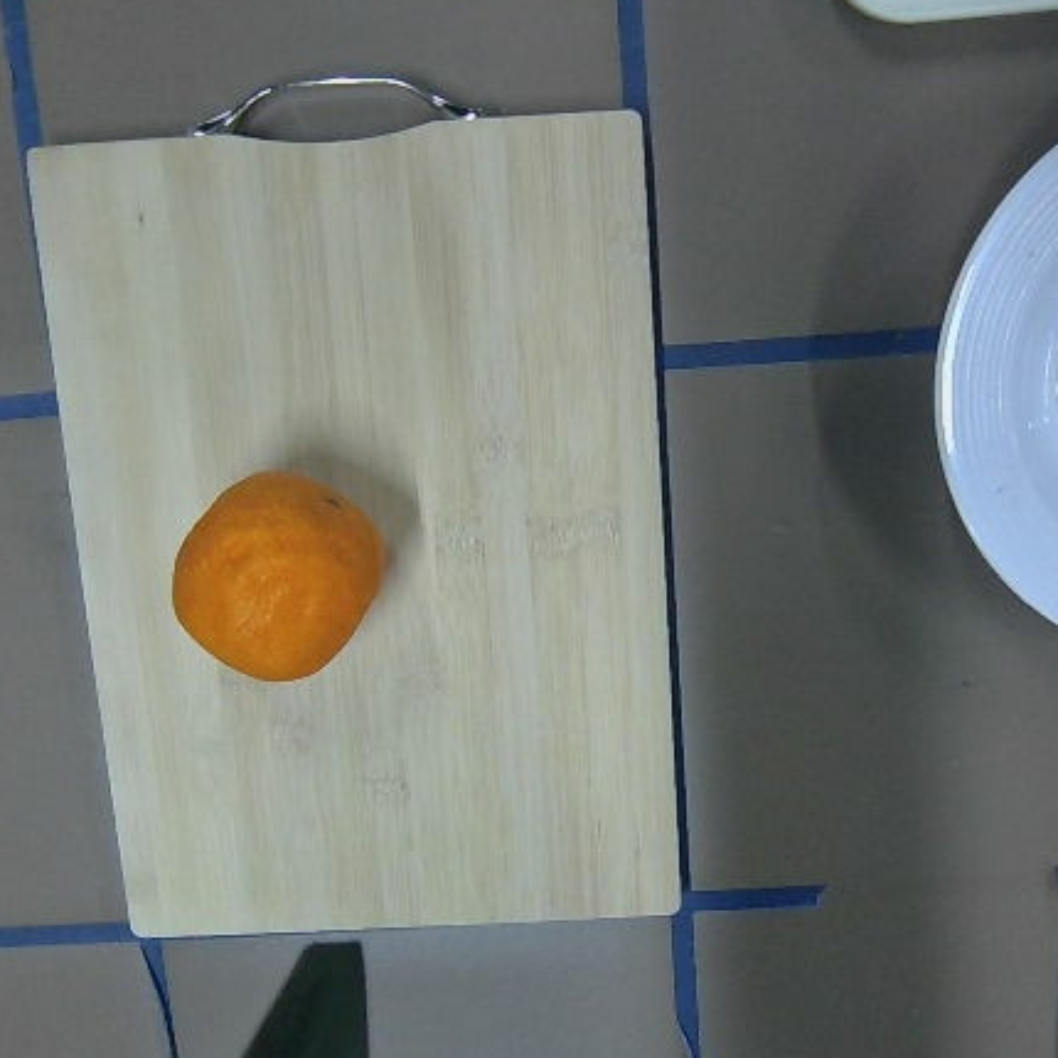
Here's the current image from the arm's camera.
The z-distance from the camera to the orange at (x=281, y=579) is 0.41m.
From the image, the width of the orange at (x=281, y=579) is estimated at 0.07m.
